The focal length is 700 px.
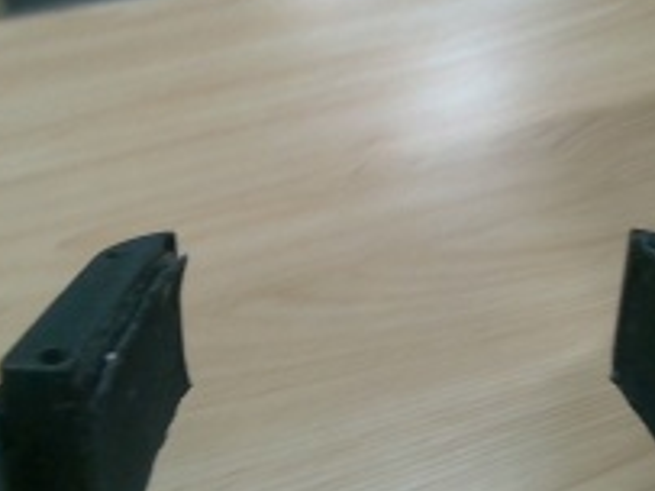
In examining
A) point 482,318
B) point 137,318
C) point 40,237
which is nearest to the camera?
point 137,318

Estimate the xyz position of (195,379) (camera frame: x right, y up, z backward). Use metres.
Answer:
(-0.045, -0.046, -0.241)

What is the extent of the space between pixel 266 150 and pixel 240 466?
0.491 feet

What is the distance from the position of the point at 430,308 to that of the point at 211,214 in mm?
99

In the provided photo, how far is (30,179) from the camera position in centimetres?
30.4

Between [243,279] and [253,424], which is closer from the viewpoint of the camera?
[253,424]

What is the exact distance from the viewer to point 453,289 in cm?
26.8

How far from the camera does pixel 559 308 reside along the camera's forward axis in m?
0.263

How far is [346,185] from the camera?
0.998 feet

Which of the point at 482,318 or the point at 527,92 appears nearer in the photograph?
the point at 482,318

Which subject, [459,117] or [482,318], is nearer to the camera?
[482,318]

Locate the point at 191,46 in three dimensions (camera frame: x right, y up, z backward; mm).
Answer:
(-72, 106, -373)

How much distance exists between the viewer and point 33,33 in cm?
37.9

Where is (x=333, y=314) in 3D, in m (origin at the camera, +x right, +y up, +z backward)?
(0.002, -0.026, -0.260)

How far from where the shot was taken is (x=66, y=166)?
1.014 feet

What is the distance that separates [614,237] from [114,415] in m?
0.257

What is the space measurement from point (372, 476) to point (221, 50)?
24.3cm

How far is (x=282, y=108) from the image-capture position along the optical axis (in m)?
0.340

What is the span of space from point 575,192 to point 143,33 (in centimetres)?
24.0

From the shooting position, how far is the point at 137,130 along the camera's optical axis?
0.327 m

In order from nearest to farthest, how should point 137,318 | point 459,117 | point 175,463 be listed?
point 137,318 → point 175,463 → point 459,117

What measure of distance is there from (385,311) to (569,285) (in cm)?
7.3

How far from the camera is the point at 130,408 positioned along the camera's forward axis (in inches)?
3.09
